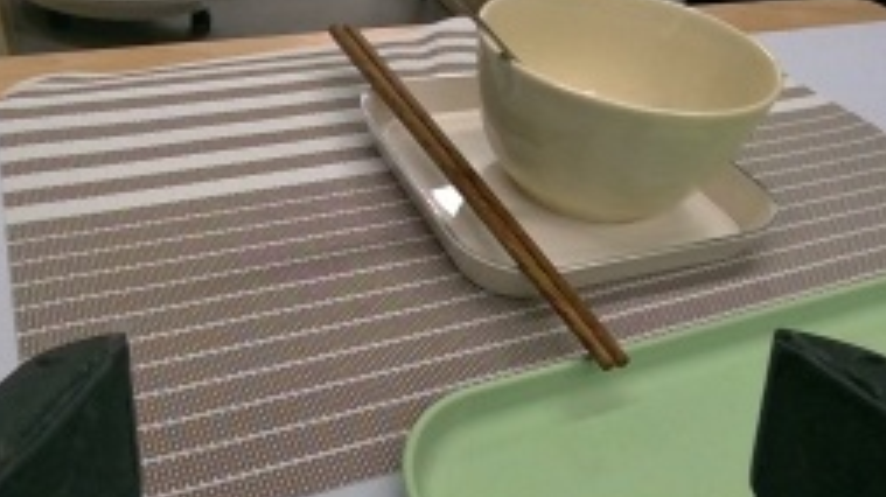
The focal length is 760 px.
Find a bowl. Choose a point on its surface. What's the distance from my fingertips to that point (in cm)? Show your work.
Where the fingertips would meet: at (438, 369), depth: about 11.2 cm
Bowl: at (607, 141), depth: about 26.9 cm
Ahead = object depth - fingertip depth = 26.9 - 11.2 = 15.7 cm
Right of the fingertips: about 7.5 cm
Down from the fingertips: about -7.1 cm
Total distance = sqrt(ahead^2 + right^2 + down^2) = sqrt(15.7^2 + 7.5^2 + (-7.1)^2) = 18.8 cm
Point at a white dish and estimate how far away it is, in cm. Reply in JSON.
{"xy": [698, 232], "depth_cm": 32.0}
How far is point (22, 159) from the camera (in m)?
0.32
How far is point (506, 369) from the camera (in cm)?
25.5
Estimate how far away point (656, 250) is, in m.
0.29
